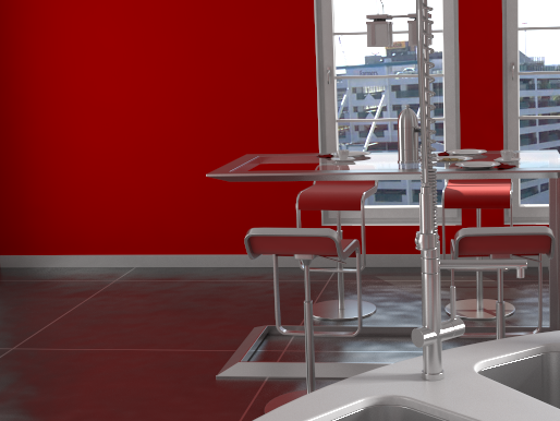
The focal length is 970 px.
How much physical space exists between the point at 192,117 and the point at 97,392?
2.77 m

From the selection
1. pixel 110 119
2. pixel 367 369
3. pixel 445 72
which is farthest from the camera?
pixel 110 119

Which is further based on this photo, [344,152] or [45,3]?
[45,3]

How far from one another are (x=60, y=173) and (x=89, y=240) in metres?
0.53

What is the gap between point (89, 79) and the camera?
23.4 feet

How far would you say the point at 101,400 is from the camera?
459 cm

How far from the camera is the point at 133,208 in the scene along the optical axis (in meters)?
7.22

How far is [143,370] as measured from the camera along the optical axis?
4981 millimetres

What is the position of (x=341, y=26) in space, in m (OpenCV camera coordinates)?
(0.44, -1.30, 6.80)

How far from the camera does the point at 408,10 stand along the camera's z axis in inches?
263

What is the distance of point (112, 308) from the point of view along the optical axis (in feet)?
20.3

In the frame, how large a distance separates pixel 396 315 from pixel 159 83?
8.37 feet

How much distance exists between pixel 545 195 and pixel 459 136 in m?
0.74

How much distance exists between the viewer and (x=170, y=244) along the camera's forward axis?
23.7 feet

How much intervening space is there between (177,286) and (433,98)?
2.20 meters

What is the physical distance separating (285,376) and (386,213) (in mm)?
2469

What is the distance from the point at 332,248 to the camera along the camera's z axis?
3.98 meters

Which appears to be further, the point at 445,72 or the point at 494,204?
the point at 445,72

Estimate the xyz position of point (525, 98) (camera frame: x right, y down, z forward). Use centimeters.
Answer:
(172, -78, 662)

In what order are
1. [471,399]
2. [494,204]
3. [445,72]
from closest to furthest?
[471,399] < [494,204] < [445,72]

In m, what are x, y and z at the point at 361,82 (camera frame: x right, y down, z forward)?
(0.58, -0.91, 6.84)

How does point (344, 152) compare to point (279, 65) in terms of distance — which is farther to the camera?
point (279, 65)

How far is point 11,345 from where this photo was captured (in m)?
5.53
